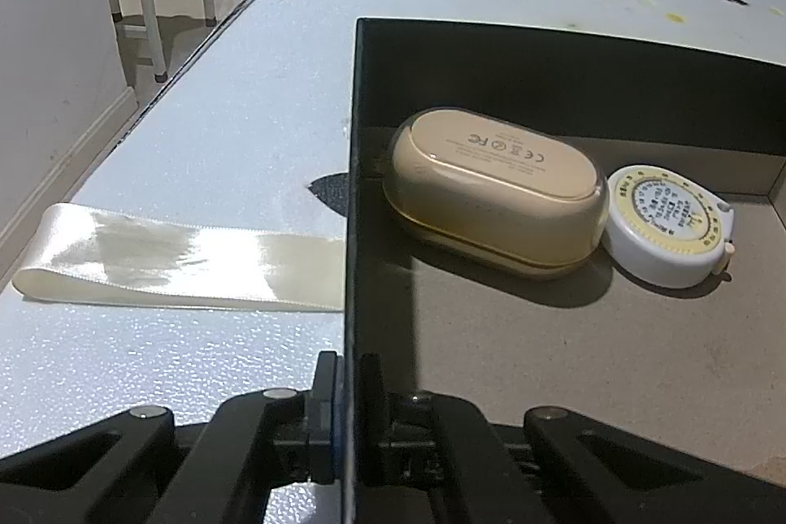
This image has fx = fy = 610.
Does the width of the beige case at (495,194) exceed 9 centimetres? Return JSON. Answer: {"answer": false}
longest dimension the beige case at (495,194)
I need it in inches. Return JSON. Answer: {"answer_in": 2.8}
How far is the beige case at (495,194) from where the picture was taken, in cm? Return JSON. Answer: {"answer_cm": 17.6}
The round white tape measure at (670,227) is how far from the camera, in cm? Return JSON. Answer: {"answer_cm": 19.2}
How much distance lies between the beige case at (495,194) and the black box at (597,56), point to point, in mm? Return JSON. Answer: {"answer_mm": 67}
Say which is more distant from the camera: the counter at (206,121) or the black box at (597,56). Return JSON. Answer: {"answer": "counter"}
